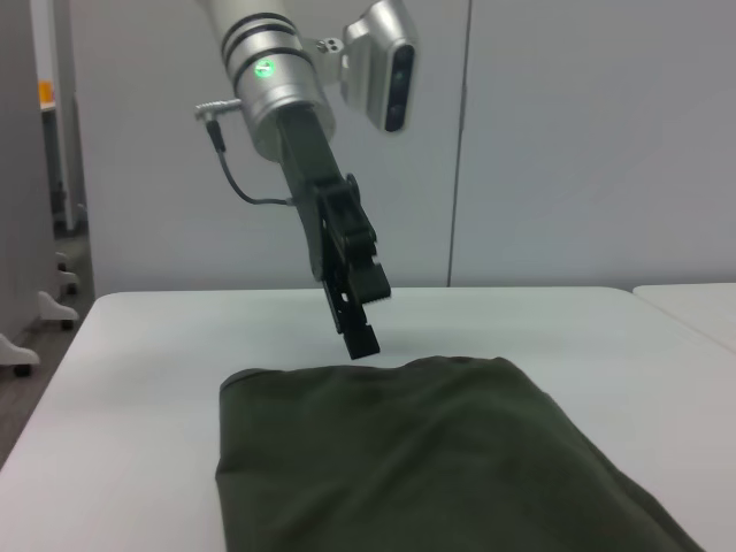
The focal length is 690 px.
Between the dark green cloth at (426, 461) and pixel (185, 32), which is further from where the shot was taken?
=> My answer is pixel (185, 32).
Is the distance from the camera to pixel (317, 474) greater than the distance to the table stand grey wall panels at (575, 138)? (yes/no)
=> no
Depth reading at pixel (381, 384)? Answer in m.
=> Maybe 0.482 m.
